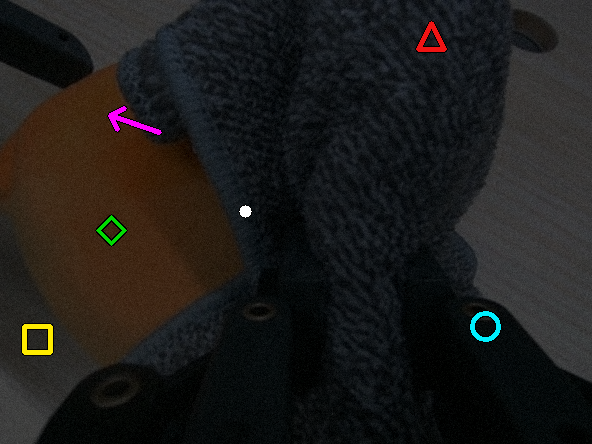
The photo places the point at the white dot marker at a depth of 3.5 in.
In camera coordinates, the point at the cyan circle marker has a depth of 2.6 in.
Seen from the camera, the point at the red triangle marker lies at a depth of 2.7 in.
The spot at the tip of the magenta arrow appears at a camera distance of 4.2 in.
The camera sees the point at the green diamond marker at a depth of 3.9 in.
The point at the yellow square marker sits 6.9 in from the camera.
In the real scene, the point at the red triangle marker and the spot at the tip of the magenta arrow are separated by 3.2 in, point to point.
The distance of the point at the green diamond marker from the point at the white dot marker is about 1.4 in.
